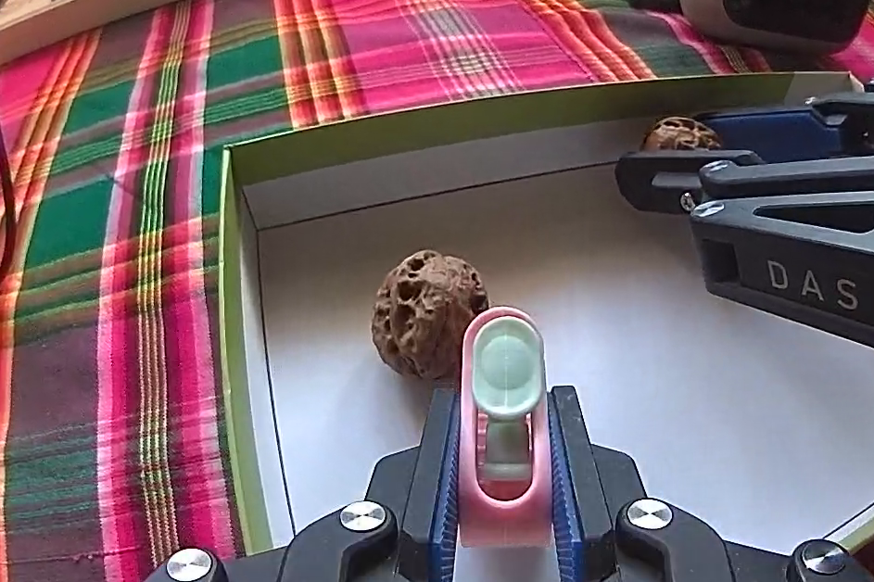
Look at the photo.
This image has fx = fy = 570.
1. Starting a slow upward pan at the bottom of the picture, which would a viewer see before the other: the pitted walnut near <425, 309> or the pink clip near <502, 442>?
the pink clip
2. If detections are sorted by top-left-origin y in ascending order, which comes first, the pitted walnut near <425, 309> or the pink clip near <502, 442>?
the pitted walnut
